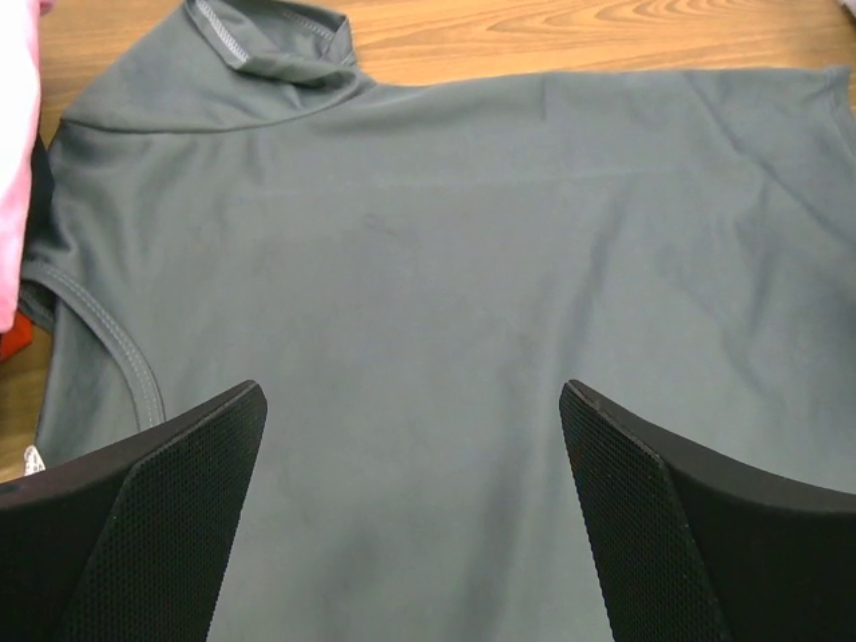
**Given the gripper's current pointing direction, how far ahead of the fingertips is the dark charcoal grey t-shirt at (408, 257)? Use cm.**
15.0 centimeters ahead.

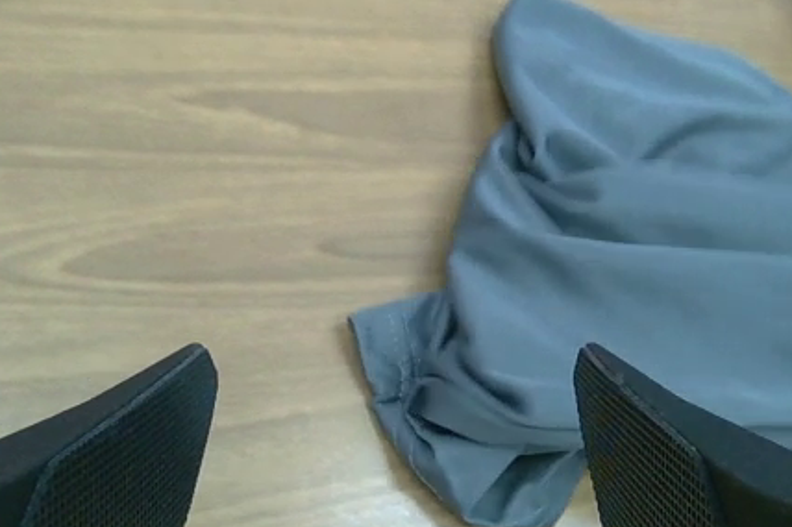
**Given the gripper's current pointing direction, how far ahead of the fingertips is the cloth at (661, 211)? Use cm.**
13.6 centimeters ahead.

